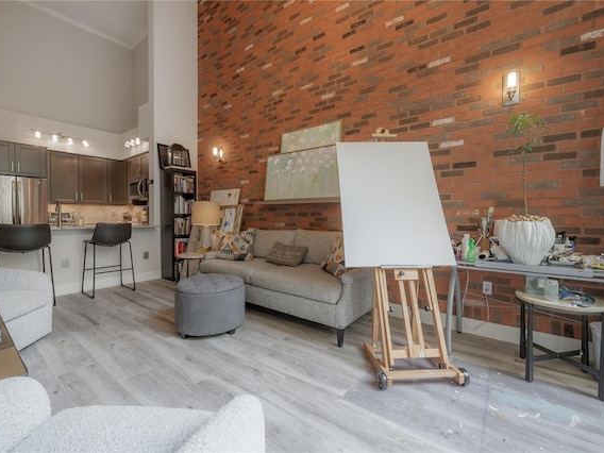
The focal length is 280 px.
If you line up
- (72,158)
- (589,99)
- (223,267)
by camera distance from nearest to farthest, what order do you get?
(589,99) → (223,267) → (72,158)

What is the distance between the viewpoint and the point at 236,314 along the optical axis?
2458 mm

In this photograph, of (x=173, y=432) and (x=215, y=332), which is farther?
(x=215, y=332)

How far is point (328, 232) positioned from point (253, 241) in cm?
106

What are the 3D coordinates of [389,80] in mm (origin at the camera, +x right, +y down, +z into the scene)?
(916, -1519, 2845)

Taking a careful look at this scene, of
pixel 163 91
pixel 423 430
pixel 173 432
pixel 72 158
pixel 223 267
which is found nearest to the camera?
pixel 173 432

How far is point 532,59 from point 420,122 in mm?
910

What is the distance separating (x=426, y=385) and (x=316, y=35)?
150 inches

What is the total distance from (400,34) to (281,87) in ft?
5.37

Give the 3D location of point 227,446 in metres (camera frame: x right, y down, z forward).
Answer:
(-0.13, 0.38, 0.49)

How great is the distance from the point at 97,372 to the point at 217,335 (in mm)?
842

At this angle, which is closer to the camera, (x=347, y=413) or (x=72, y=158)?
(x=347, y=413)

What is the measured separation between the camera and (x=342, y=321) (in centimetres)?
224

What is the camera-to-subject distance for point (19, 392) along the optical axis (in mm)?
691

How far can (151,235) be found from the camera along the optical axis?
4.52m

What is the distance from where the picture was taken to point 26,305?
215 centimetres

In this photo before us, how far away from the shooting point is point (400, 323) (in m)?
2.66

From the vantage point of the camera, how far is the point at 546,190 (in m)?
2.09

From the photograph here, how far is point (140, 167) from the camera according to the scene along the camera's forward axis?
5.50 metres

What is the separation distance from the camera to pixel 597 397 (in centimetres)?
154

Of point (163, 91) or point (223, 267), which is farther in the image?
point (163, 91)

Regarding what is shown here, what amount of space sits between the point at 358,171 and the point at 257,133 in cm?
251

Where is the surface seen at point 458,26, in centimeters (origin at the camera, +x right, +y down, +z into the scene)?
(141, -180, 244)
